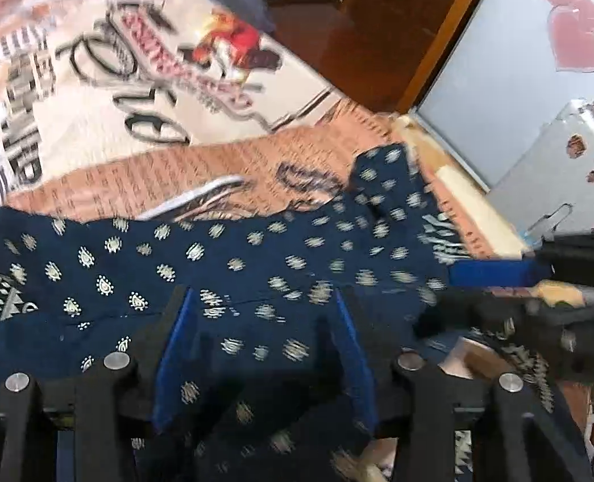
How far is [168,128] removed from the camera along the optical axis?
292 mm

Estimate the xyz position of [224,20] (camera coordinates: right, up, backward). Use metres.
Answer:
(-0.112, 0.354, -0.471)

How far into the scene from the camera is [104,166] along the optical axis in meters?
0.248

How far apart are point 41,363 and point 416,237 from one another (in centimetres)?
27.8

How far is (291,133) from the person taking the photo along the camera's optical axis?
1.167 feet

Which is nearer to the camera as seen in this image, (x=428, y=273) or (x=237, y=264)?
(x=237, y=264)

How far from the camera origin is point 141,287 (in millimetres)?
185

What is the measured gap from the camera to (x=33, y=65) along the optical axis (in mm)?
303

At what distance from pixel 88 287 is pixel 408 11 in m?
1.979

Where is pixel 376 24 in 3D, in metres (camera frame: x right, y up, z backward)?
(0.493, 1.243, -1.713)

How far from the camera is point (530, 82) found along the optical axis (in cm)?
81.3

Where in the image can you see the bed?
[149, 79]

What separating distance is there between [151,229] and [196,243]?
0.031 meters

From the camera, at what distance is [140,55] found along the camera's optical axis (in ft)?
1.227

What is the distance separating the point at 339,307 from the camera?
109 mm

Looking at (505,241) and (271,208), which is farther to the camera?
(505,241)

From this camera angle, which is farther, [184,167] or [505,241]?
[505,241]

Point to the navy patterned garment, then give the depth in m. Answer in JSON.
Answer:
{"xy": [241, 260], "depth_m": 0.221}

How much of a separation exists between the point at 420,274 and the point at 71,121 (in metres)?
0.327
